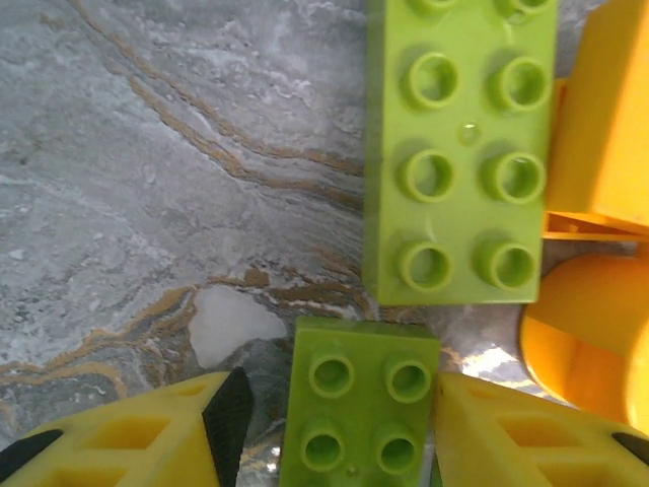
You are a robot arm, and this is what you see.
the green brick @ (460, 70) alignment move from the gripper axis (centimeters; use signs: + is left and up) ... -2, 7
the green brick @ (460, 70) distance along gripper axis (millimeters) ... 5
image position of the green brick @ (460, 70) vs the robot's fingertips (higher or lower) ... higher
